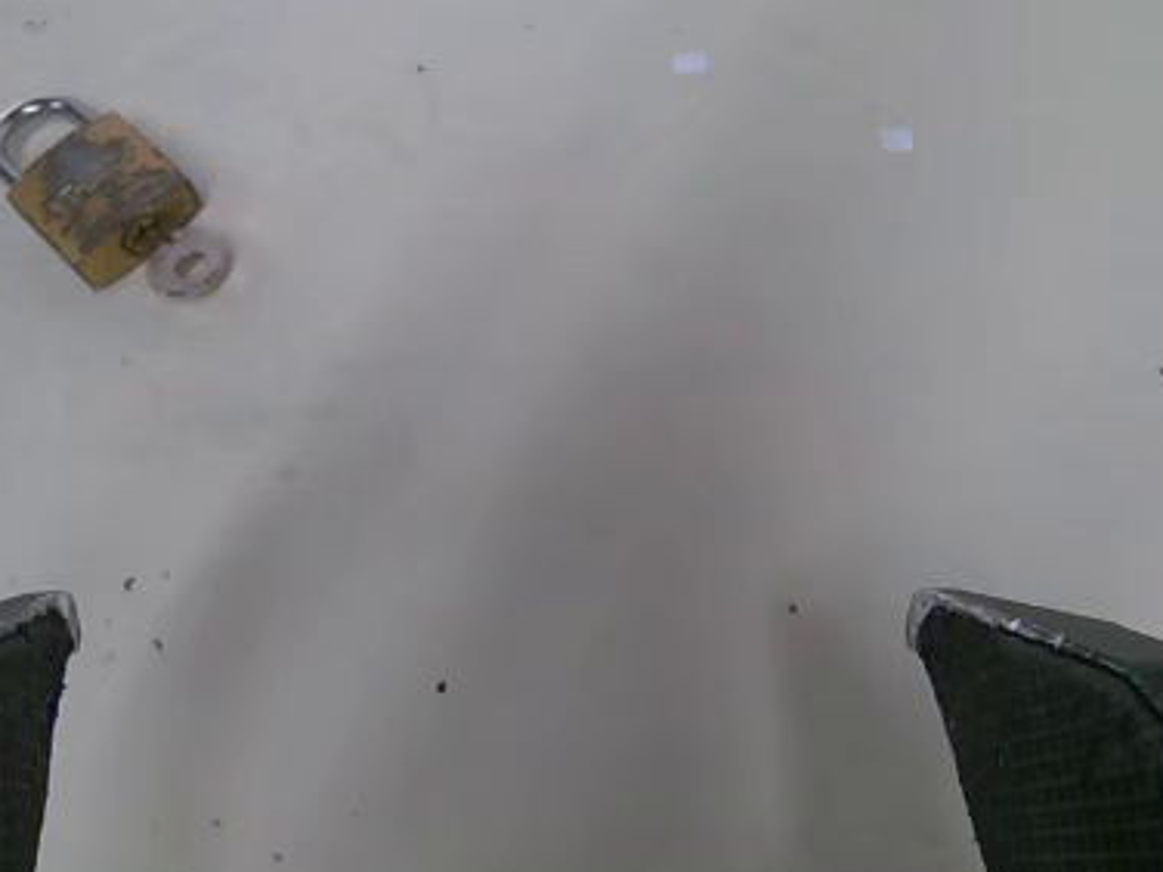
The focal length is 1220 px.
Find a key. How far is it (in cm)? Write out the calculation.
Position in the image: (187, 267)
Endpoints: (161, 294), (227, 238)
Apparent size = √((227 − 161)² + (294 − 238)²) = 87 px
Real size ≈ 1.2 cm
Distance from the camera = focal length × real size ÷ apparent size = 1220 × 1.2 ÷ 87 = 16.8 cm
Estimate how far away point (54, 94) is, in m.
0.19
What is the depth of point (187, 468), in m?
0.16
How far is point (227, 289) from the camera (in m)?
0.17
